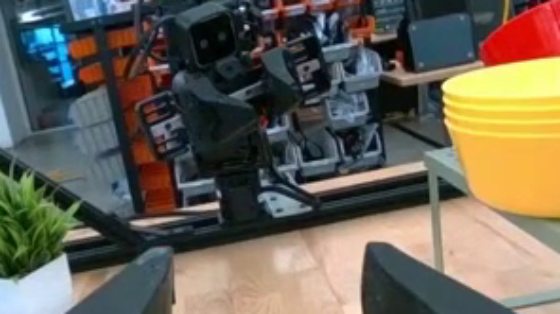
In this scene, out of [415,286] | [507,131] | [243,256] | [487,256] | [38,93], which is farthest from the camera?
[38,93]

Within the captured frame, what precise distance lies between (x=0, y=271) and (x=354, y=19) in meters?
2.039

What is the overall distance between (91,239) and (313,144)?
1.775 meters

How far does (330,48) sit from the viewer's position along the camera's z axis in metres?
2.300

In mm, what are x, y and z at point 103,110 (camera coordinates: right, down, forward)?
(-830, -217, 2791)

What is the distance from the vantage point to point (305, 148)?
249.5 centimetres

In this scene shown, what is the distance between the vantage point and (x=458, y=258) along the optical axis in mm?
610

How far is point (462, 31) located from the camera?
2.401 meters

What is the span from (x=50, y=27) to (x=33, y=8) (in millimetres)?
204

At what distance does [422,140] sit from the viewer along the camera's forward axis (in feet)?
14.234

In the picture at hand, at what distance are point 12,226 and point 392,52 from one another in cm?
221.1

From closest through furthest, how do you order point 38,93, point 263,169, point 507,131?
point 507,131 < point 263,169 < point 38,93

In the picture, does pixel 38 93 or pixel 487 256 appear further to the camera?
pixel 38 93

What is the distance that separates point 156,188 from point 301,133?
81.1 cm

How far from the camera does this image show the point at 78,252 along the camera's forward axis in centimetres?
74.7

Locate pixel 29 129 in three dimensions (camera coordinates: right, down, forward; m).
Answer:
(-2.097, -0.230, 4.907)

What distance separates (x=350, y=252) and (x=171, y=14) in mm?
310

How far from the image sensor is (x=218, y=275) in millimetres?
653

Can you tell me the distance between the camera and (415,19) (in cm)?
242.1

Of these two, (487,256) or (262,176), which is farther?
(262,176)

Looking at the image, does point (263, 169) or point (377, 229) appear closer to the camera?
point (377, 229)

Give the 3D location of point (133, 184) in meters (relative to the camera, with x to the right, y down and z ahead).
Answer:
(-0.695, 0.129, 2.827)

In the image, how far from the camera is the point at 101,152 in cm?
281.6
